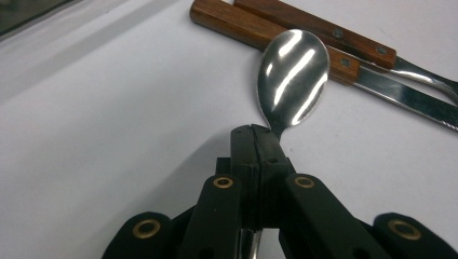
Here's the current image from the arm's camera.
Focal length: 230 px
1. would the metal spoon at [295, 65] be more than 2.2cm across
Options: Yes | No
Yes
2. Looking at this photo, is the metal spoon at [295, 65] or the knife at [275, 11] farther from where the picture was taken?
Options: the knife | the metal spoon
the knife
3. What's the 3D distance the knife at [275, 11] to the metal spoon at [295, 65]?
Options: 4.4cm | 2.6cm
4.4cm
